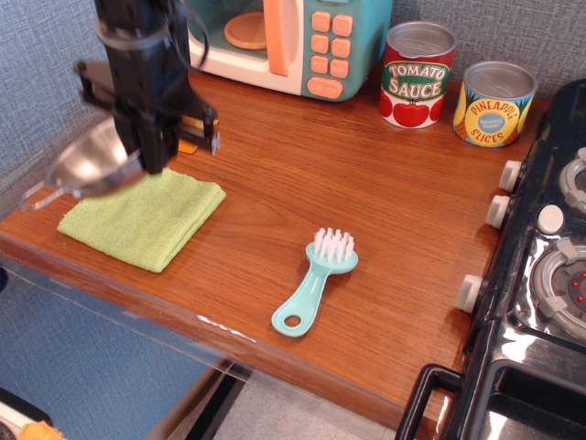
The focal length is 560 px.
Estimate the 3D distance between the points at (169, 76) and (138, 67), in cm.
2.8
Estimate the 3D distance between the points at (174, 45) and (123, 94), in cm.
4.4
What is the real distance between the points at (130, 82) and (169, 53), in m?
0.029
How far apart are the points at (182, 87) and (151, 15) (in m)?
0.057
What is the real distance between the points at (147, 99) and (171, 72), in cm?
2.4
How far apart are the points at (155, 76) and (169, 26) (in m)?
0.030
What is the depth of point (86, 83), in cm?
36.6
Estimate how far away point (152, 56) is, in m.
0.319
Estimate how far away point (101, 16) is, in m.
0.302
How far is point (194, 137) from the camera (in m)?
0.353
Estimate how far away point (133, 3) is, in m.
0.289
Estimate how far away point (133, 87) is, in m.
0.334
